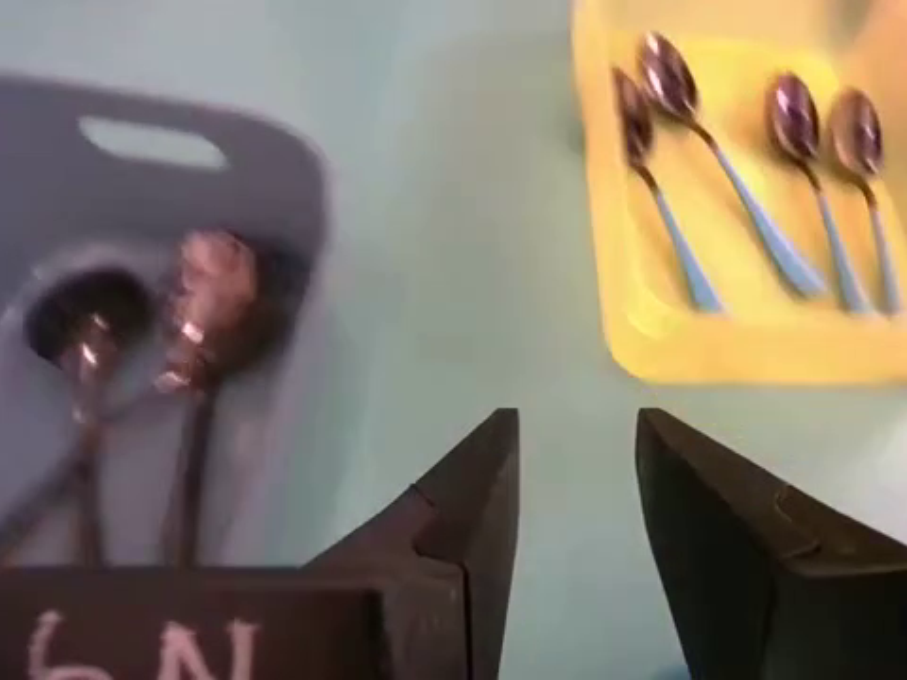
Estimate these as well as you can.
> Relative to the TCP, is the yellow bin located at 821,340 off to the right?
yes
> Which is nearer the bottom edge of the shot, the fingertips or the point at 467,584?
the point at 467,584
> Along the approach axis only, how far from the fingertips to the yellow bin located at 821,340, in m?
0.115 m
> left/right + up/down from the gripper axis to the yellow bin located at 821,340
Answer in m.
0.096 m right / 0.026 m down
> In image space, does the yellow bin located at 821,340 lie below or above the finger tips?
above
